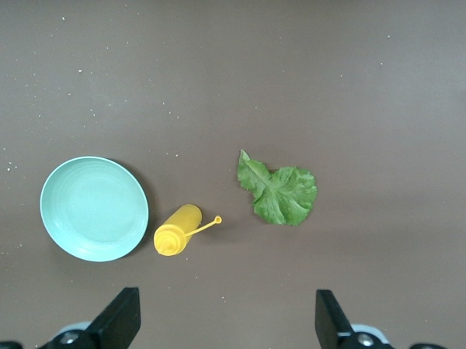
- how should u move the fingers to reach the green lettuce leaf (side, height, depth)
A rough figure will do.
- The TCP reaches the green lettuce leaf after a tool-frame translation of 0.08m right, 0.00m up and 0.39m forward.
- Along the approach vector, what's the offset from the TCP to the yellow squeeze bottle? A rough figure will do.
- In the gripper's forward direction, the gap from the tips to the yellow squeeze bottle measures 0.26m.
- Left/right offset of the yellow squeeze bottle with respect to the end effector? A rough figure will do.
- The side offset from the fingertips to the yellow squeeze bottle works out to 0.09m left.
